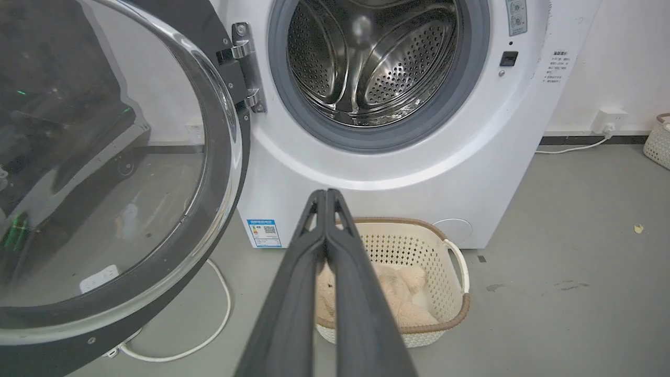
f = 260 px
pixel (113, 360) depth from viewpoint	52 cm.
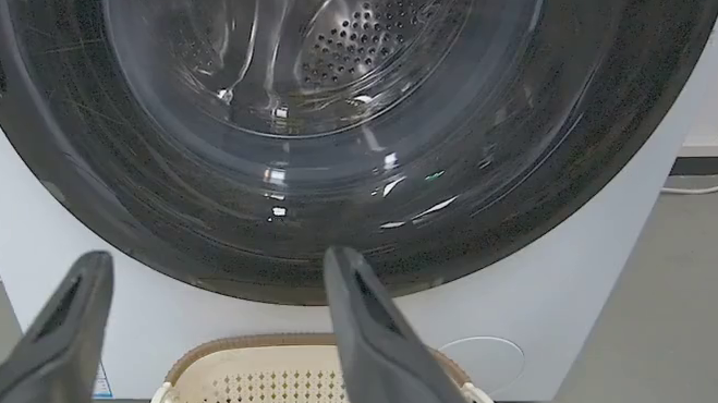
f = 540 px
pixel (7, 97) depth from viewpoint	34 cm.
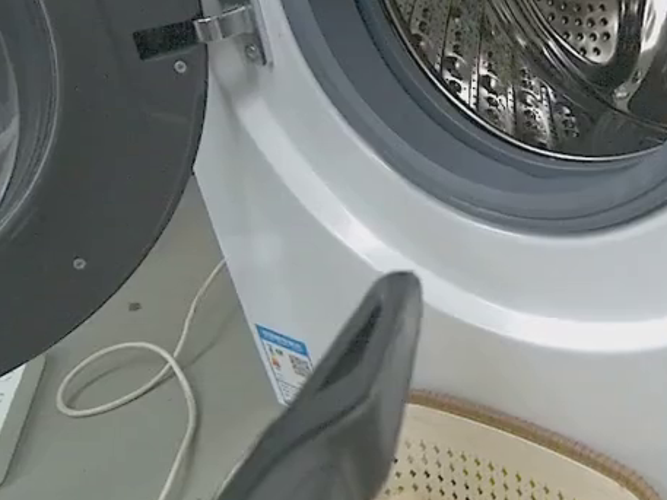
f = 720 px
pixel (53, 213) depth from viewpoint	53 cm.
